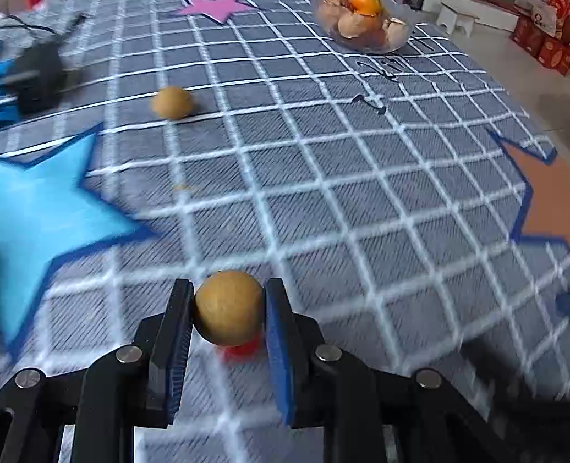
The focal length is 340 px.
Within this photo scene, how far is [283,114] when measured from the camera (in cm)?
24.1

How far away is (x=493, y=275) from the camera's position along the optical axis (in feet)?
0.621

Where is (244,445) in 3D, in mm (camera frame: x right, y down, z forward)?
(-13, 93, 124)

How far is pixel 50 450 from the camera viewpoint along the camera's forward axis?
0.049 m

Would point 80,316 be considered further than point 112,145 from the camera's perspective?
No

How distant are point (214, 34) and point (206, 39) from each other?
1.4cm

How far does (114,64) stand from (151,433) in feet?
0.977

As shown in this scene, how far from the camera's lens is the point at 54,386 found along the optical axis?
6.1 cm

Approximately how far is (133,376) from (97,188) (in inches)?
5.87

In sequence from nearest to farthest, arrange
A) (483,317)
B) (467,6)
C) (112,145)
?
(483,317)
(112,145)
(467,6)

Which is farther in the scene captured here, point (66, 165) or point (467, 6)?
point (467, 6)

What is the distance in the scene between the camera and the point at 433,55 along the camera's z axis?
341mm

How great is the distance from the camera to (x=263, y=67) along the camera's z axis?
0.897 ft

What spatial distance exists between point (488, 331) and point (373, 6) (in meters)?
0.334

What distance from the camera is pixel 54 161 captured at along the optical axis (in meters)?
0.187

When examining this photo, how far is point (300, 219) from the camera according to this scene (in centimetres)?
19.1

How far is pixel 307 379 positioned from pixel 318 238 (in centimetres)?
11.5

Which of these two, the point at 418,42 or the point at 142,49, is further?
the point at 418,42

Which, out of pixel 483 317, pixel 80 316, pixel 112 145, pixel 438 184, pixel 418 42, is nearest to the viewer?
pixel 80 316

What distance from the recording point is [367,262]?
0.182 meters

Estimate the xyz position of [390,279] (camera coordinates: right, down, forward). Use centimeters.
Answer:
(5.8, 2.6, 17.9)

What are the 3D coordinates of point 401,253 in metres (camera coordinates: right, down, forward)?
(0.068, 0.013, 0.188)

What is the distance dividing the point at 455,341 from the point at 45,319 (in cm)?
21.6
